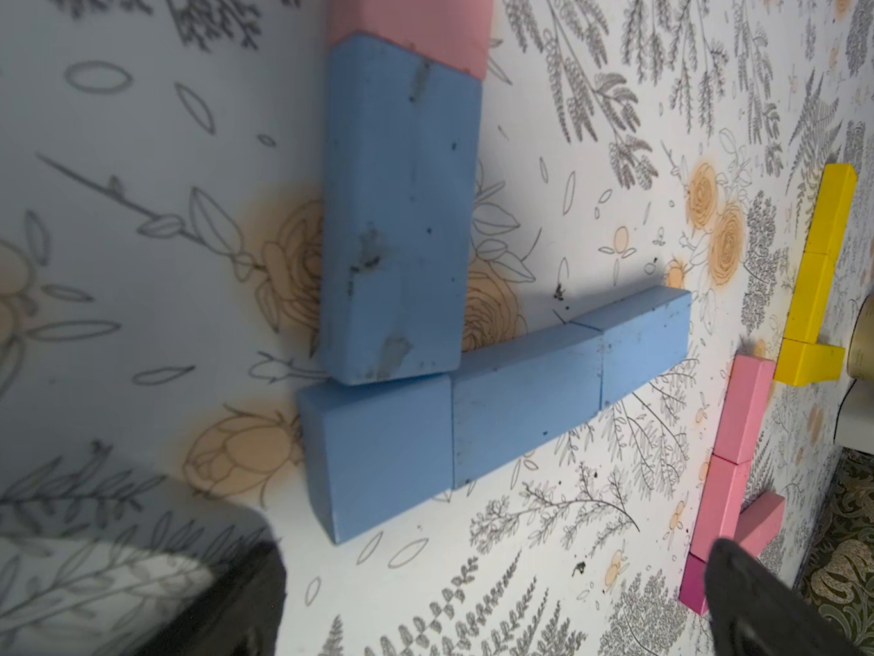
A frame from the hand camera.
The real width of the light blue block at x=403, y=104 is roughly 3.0 cm.
